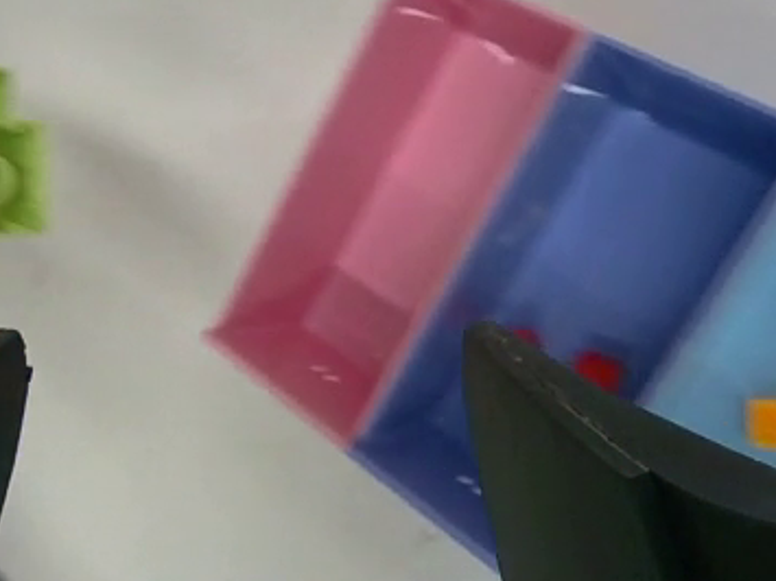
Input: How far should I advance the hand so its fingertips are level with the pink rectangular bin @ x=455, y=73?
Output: 207 millimeters
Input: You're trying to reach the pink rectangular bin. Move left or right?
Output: Right
